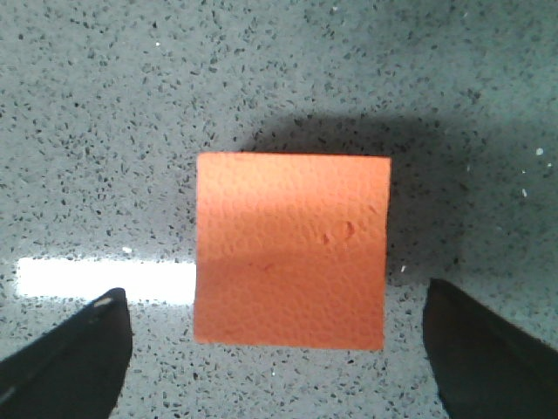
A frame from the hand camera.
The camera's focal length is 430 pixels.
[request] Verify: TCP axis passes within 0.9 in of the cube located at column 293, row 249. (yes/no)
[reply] Yes
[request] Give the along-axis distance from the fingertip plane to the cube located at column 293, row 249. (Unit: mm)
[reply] About 21 mm
